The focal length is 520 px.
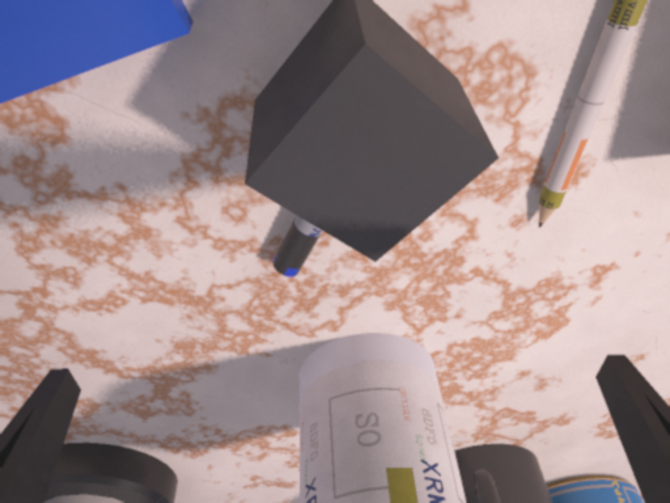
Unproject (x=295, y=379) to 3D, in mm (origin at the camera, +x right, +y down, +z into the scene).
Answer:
(-19, 61, 249)

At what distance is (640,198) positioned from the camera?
18.5cm

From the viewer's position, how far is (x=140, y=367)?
0.236 meters

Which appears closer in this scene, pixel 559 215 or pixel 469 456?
pixel 559 215

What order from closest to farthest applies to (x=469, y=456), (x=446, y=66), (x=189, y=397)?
(x=446, y=66) < (x=189, y=397) < (x=469, y=456)

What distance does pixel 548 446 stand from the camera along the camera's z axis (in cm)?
31.1

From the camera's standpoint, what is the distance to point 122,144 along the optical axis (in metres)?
0.159

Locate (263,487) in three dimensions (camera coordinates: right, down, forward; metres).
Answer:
(-0.045, 0.148, 0.329)

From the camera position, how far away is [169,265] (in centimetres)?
19.4

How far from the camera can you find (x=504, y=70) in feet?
0.491

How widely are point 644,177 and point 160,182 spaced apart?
6.40 inches

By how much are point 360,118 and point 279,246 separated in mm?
88

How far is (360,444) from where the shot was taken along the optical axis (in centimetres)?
19.2

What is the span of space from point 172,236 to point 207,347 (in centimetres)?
6.5

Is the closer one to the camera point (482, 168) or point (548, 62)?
point (482, 168)

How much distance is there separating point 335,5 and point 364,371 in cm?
13.9

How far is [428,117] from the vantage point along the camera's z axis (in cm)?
11.2
